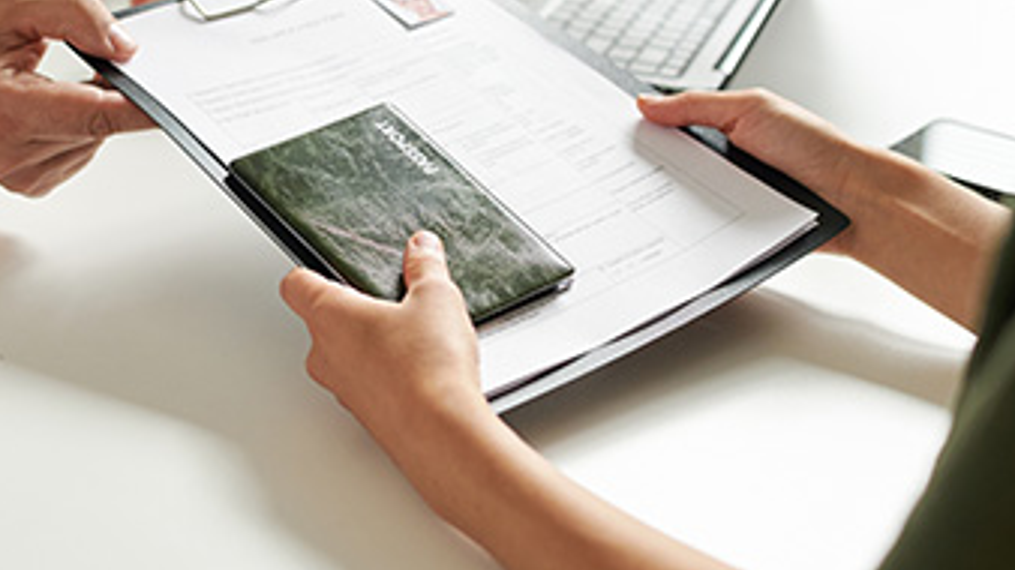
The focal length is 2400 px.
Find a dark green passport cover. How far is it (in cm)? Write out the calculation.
Pixel: (391, 205)
Opposite edges: (247, 154), (566, 280)
Size in the image = √((566 − 247)² + (280 − 154)²) = 343 px
Physical size ≈ 14.3 cm
Distance = focal length × physical size ÷ size in the image = 2400 × 14.3 ÷ 343 = 100.1 cm
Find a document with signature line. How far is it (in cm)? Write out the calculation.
Pixel: (490, 124)
Opposite edges: (136, 10), (767, 274)
Size in the image = √((767 − 136)² + (274 − 10)²) = 684 px
Physical size ≈ 30.0 cm
Distance = focal length × physical size ÷ size in the image = 2400 × 30.0 ÷ 684 = 105.3 cm
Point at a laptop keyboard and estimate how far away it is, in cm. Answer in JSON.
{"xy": [653, 1], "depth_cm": 130.2}
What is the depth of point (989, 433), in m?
0.70
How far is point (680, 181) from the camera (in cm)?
104.1
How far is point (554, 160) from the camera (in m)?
1.04
